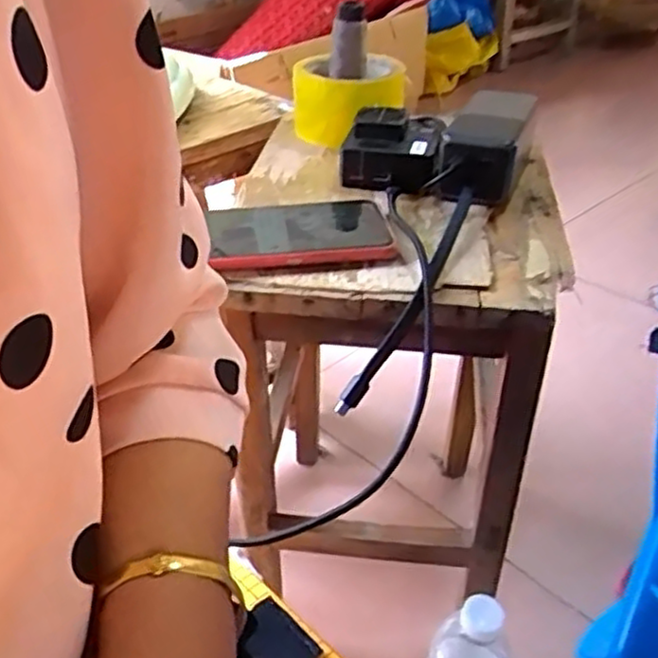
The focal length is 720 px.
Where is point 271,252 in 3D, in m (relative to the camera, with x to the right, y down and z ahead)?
(-0.037, -0.049, 0.461)

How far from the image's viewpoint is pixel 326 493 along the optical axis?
92.5cm

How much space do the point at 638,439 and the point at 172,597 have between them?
109.8 centimetres

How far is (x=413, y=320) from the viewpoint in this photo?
1.414 ft

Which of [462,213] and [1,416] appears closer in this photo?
[1,416]

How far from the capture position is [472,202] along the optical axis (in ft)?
1.70

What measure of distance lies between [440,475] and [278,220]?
557 mm

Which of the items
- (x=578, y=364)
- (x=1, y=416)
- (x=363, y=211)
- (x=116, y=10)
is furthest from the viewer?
(x=578, y=364)

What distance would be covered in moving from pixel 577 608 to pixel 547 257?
46.2cm

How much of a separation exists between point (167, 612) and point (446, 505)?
77.1cm

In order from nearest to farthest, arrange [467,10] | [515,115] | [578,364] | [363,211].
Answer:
1. [515,115]
2. [363,211]
3. [578,364]
4. [467,10]

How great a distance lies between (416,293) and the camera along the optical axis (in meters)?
0.44

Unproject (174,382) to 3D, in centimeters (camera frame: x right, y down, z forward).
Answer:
(-6.0, 2.0, 27.4)

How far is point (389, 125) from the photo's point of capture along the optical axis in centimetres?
56.7

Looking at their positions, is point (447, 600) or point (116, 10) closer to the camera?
point (116, 10)

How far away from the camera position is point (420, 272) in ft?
1.47

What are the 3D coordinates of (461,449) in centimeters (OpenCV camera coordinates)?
(16.1, 14.7, 89.8)

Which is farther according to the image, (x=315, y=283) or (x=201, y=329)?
(x=315, y=283)

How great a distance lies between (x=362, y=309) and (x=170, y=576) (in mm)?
253

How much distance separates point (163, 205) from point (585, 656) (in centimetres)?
30.3

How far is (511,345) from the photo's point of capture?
0.46 metres

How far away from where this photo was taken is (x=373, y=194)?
0.55 meters

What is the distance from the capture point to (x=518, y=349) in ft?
1.51
